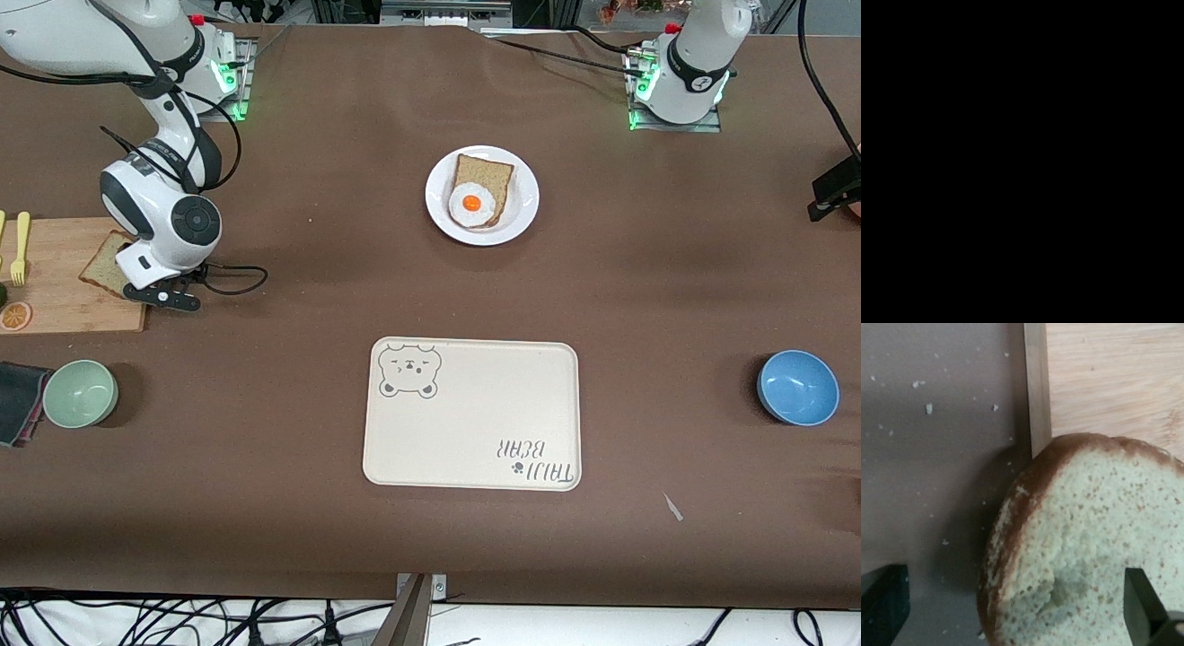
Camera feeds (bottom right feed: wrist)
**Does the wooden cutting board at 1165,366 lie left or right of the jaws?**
Right, I think.

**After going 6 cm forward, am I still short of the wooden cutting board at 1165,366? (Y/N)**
N

